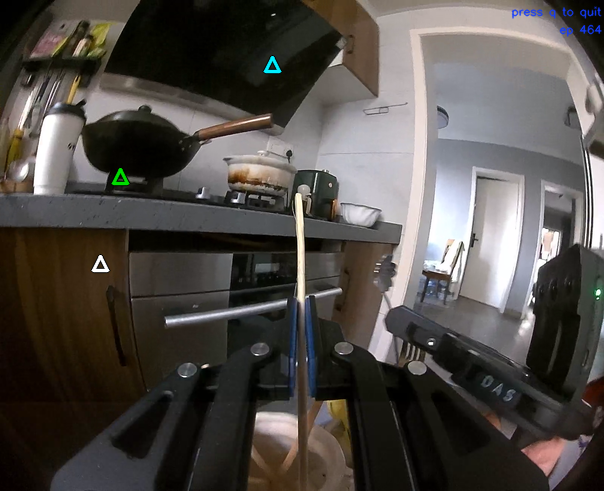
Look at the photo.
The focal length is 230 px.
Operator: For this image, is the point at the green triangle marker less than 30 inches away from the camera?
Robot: yep
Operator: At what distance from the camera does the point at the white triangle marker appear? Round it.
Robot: approximately 10 inches
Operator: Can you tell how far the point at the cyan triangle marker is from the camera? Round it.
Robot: approximately 29 inches
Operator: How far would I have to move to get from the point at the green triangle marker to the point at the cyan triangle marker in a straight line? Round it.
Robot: approximately 30 inches
